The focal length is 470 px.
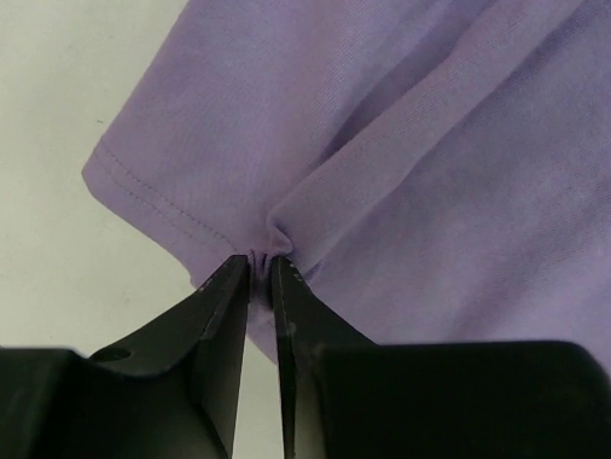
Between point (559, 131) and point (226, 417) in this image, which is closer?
point (226, 417)

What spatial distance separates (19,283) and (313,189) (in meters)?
0.174

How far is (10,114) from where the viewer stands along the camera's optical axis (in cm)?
18.0

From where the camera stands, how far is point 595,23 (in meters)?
0.119

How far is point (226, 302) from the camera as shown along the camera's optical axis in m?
0.104

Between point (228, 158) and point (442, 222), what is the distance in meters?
0.073

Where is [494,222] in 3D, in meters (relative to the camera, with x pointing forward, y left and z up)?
(0.150, -0.058, 0.002)

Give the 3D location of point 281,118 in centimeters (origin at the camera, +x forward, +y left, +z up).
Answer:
(14.9, 0.8, 3.5)

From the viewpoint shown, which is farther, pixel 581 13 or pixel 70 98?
pixel 70 98

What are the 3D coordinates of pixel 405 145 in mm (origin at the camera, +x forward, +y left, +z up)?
(140, -29, 25)

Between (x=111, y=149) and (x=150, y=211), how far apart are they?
2.7 centimetres

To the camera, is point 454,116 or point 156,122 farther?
point 156,122

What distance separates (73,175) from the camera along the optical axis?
0.186 metres

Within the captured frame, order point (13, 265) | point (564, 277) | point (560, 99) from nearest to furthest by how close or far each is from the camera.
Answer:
point (560, 99)
point (564, 277)
point (13, 265)

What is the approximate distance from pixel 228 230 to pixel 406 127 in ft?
0.232

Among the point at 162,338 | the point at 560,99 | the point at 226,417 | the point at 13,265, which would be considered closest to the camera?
the point at 162,338

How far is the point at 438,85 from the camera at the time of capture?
13.2 centimetres

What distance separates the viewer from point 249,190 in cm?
16.1

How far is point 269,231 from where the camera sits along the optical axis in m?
0.160

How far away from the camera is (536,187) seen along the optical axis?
0.142m

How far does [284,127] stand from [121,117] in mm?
60

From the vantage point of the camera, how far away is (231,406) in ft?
0.370

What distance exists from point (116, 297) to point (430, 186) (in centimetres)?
15.0
